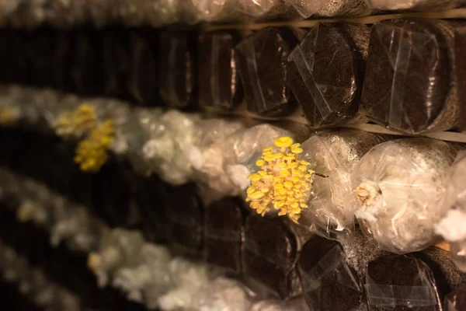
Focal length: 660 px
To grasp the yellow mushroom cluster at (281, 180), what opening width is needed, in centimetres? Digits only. 6.0
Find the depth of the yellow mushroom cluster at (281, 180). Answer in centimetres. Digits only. 63.8
